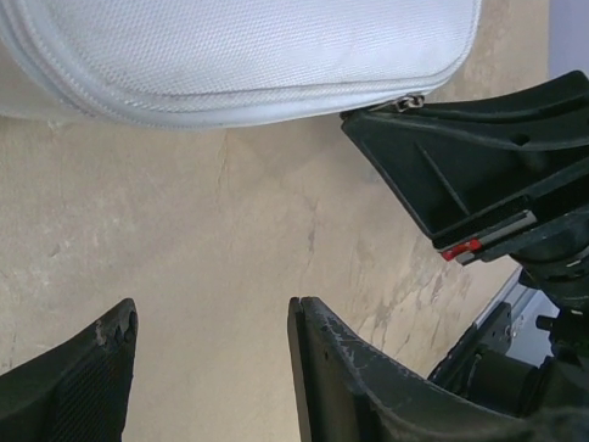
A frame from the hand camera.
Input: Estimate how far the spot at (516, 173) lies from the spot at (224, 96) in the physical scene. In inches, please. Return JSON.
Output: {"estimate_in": 6.5}
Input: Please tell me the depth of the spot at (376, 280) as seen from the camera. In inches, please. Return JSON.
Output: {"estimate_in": 17.0}
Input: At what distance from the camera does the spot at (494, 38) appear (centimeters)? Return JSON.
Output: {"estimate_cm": 51.2}
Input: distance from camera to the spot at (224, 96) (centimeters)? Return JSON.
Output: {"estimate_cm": 16.1}
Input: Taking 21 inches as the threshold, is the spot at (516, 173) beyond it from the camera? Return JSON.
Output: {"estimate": false}
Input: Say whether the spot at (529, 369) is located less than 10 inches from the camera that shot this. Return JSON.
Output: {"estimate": false}
